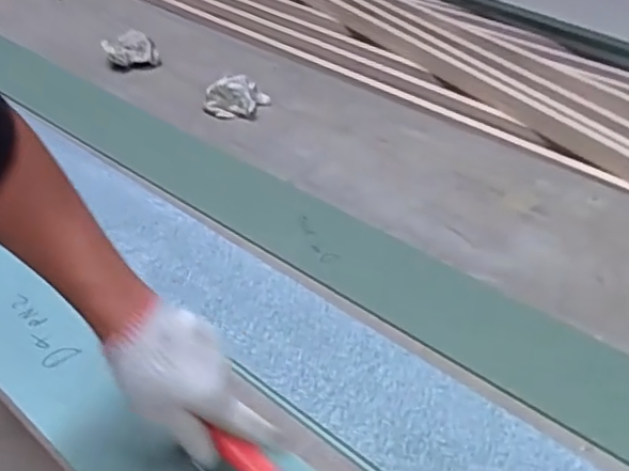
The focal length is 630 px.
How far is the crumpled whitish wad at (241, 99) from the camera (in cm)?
124.5
